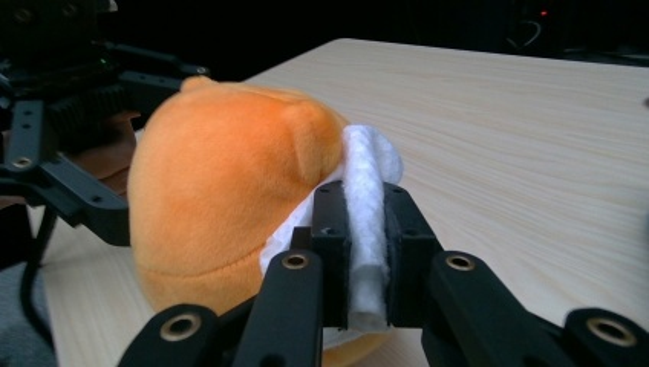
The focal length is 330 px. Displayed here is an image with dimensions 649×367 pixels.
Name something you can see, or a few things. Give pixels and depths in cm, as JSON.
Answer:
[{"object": "white wipe", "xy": [366, 207], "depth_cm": 9.0}]

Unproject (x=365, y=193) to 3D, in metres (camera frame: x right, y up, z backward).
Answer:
(0.012, -0.003, -0.094)

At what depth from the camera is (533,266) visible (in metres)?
0.211

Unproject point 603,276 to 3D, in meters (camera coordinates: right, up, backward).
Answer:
(0.168, -0.056, -0.198)

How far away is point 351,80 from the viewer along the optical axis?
1.683 feet

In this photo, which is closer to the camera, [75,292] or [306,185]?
[306,185]

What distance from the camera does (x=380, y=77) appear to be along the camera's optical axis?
1.650ft

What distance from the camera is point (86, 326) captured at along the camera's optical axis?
240 millimetres

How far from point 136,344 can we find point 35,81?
16.0cm

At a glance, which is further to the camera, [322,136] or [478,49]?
[478,49]

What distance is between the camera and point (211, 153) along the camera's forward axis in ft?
0.379

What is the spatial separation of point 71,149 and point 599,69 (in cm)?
53.1

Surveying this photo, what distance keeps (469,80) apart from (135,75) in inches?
15.83

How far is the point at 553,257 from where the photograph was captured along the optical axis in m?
0.214

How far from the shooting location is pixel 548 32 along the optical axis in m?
1.447

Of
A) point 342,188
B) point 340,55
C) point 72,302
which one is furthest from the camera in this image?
point 340,55

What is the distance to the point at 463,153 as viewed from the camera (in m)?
0.317

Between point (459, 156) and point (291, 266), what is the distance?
11.22 inches
